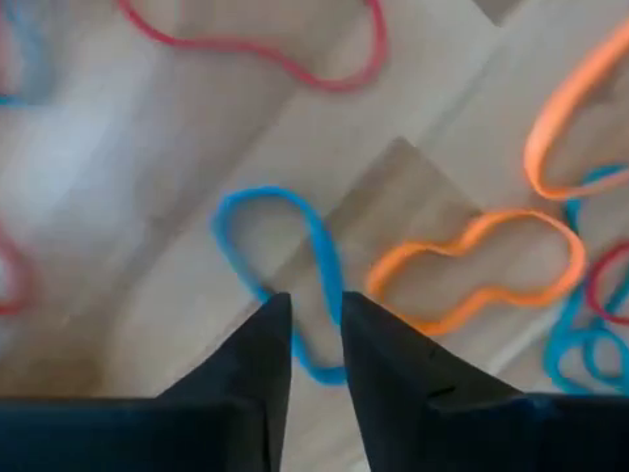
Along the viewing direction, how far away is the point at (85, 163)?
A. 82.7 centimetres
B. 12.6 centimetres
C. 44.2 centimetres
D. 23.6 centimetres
B.
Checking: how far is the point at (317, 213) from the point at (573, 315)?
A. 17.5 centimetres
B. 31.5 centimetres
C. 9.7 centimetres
C.
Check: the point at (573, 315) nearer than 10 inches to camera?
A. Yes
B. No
A.
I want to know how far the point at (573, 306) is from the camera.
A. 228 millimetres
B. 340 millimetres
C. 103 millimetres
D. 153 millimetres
D.
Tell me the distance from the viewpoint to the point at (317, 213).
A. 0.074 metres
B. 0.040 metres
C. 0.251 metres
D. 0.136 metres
D.
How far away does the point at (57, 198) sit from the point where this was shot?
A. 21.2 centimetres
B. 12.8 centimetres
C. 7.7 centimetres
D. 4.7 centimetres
B.
